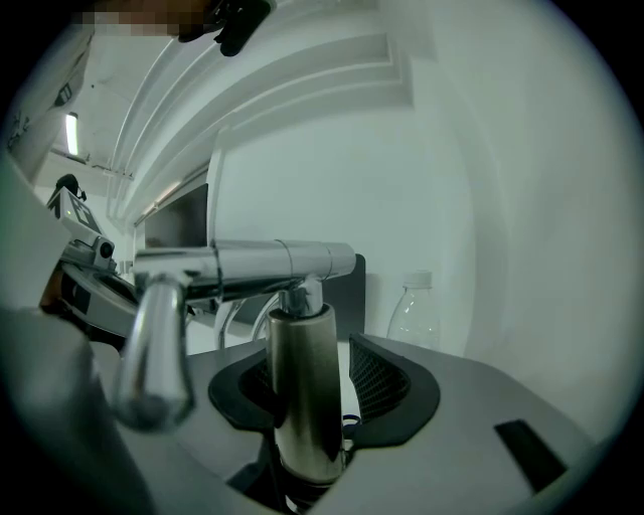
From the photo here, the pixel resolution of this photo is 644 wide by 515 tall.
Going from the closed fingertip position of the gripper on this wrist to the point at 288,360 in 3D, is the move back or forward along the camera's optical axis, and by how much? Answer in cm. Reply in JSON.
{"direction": "back", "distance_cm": 4.5}

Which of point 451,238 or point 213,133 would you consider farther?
point 213,133

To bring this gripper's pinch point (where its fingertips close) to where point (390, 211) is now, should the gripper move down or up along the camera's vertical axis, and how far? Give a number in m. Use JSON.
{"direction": "up", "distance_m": 0.181}

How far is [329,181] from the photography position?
0.464 m

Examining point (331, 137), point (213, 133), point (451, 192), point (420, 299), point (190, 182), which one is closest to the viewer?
point (420, 299)

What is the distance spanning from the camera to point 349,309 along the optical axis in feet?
1.278

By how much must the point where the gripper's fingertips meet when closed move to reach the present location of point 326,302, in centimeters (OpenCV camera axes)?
(1.8, 7.4, 29.9)

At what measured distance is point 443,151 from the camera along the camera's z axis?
0.346 meters

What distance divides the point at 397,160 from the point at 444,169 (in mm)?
145

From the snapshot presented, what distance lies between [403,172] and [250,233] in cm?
57.3

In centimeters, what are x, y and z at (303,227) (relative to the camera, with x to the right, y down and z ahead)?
(-6.2, -9.1, 48.5)

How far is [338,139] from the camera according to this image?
456mm

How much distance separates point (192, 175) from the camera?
1.012m

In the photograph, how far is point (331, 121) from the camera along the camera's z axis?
0.464 meters

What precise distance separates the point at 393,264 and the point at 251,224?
20.50 inches

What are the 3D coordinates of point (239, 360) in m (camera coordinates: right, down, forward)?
(-0.041, 0.052, 0.062)

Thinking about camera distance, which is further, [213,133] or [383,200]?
[213,133]

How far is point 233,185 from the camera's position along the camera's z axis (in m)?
0.597

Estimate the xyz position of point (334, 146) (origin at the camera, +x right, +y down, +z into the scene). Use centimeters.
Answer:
(4.2, -38.1, 46.0)

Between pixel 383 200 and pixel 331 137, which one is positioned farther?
pixel 331 137

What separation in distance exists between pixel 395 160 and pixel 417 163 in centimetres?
6.7

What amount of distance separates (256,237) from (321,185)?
0.303 meters

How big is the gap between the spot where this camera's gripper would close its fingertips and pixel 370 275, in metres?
0.345

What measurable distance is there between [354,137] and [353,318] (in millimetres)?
581

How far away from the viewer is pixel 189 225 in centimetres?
37.5

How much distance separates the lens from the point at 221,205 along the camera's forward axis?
0.616 metres

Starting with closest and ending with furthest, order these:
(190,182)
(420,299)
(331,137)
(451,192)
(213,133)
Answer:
1. (420,299)
2. (451,192)
3. (331,137)
4. (213,133)
5. (190,182)
